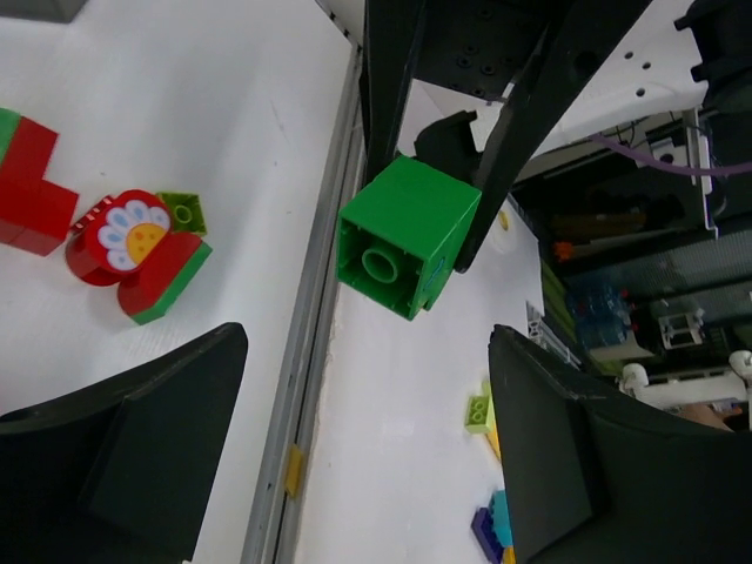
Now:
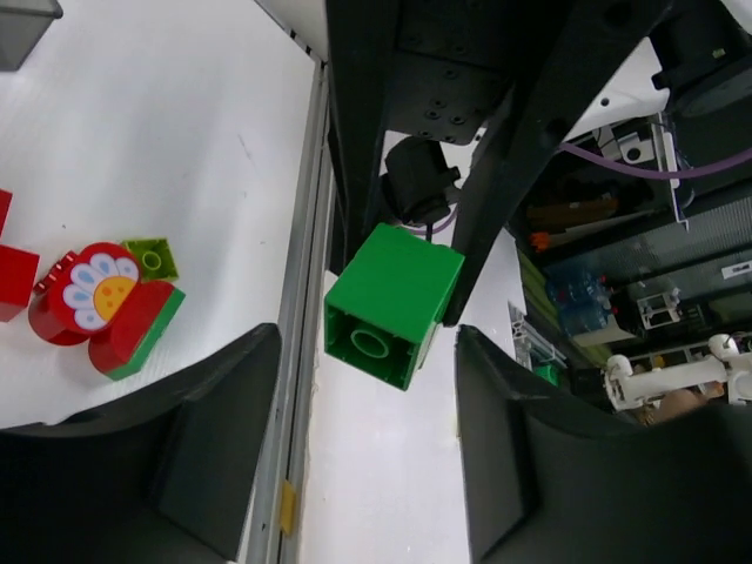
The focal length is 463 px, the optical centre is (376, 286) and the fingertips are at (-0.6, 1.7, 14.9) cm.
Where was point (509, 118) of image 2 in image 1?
[539, 54]
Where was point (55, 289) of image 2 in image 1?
[91, 229]
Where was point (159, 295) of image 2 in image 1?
[187, 247]
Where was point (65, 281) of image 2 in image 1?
[101, 222]
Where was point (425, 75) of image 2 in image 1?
[460, 14]
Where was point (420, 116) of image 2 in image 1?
[451, 64]
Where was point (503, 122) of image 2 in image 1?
[533, 60]
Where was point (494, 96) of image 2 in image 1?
[526, 46]
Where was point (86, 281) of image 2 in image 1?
[120, 224]
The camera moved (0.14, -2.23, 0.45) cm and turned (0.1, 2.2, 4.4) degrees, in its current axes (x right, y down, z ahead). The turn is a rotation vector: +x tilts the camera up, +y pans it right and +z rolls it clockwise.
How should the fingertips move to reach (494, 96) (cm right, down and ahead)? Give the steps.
Match in image 1: (526, 46)
Lens distortion: small
With the camera's turn undone = (526, 46) rotated by (-0.1, -2.2, -4.4) degrees = (488, 40)
Parallax in y = 40 - 96 = -56 px
Pixels from centre = 40 - 286 = -246 px
Depth = (focal length * move down - pixels from centre * move ahead) / parallax = (463 * (-2.23) - (-246) * 0.45) / (-56) = (-1032.49 - (-110.7)) / (-56) = -921.79 / (-56) = 16.5 cm
Right of the camera = (x - centre x) * depth / focal length = (494 - 376) * 16.5 / 463 = 4.2 cm
Down from the camera = (y - centre y) * depth / focal length = (96 - 286) * 16.5 / 463 = -6.8 cm
From the fingertips = (right, down, depth) - fingertips = (4.2, -6.8, 16.5) - (-0.6, 1.7, 14.9) = (4.8, -8.5, 1.6) cm
Between the fingers? no
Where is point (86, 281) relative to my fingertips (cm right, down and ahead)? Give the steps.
Match in image 1: (120, 224)
Lens distortion: small
With the camera's turn undone = (120, 224) rotated by (-0.1, -2.2, -4.4) degrees = (92, 244)
Parallax in y = 244 - 281 = -37 px
Pixels from centre = 244 - 286 = -42 px
Depth = (focal length * move down - pixels from centre * move ahead) / parallax = (463 * (-2.23) - (-42) * 0.45) / (-37) = (-1032.49 - (-18.9)) / (-37) = -1013.59 / (-37) = 27.4 cm
Right of the camera ≈ -17.4 cm
Down from the camera ≈ -0.3 cm
From the fingertips = (right, down, depth) - fingertips = (-17.4, -0.3, 27.4) - (-0.6, 1.7, 14.9) = (-16.8, -2.0, 12.5) cm
Between the fingers? no
